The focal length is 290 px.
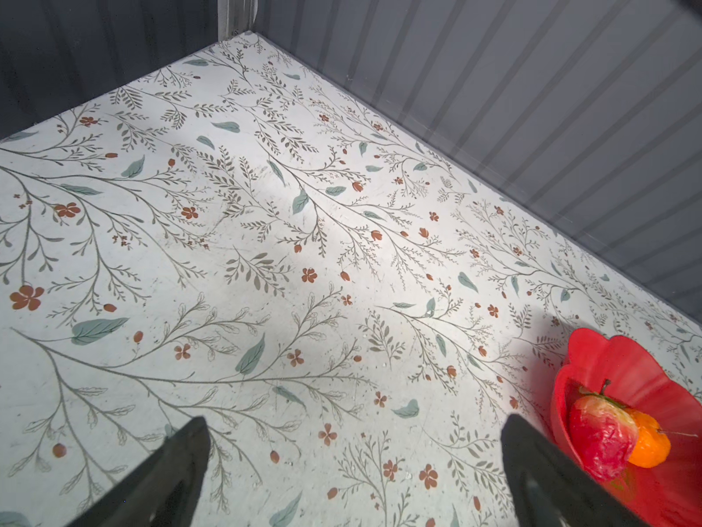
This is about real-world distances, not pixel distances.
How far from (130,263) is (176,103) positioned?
8.18 inches

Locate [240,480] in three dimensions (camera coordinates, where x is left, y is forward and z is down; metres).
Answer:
(0.076, 0.203, 0.139)

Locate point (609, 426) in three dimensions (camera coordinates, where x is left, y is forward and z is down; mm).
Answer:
(-251, 282, 148)

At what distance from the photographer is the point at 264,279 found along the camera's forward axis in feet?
0.928

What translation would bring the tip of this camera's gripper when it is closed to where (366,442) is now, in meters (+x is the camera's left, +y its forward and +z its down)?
(-0.012, 0.149, 0.087)

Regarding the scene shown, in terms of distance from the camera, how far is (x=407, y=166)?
1.505 ft

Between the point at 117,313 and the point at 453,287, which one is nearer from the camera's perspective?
the point at 117,313

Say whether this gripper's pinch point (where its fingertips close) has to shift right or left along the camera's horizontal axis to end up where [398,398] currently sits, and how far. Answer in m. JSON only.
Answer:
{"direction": "right", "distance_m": 0.043}

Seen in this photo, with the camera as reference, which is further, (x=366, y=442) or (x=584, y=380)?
(x=584, y=380)

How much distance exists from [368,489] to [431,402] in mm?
91

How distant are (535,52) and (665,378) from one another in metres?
0.426

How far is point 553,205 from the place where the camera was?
54.0 cm

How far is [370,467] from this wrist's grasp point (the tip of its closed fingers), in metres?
0.174

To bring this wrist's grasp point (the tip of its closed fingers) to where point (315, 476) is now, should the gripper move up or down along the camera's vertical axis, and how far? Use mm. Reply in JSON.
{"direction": "down", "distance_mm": 97}

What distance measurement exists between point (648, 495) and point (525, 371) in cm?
16.8

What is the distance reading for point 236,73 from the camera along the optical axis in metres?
0.421

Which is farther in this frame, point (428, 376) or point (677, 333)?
point (677, 333)

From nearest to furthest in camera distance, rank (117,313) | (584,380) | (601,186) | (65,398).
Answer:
(65,398) → (117,313) → (584,380) → (601,186)

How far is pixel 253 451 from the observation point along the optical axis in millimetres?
214

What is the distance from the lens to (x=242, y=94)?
40.3cm

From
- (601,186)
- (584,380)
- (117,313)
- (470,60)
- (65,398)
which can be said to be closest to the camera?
(65,398)

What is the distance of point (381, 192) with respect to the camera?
405 millimetres

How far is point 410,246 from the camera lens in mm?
374

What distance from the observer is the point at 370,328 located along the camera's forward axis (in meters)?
0.296

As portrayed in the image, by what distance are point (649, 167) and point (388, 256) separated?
0.444m

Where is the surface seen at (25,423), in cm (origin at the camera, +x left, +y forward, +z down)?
(19.8, 18.2, 9.1)

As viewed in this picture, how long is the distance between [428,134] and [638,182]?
34.2 centimetres
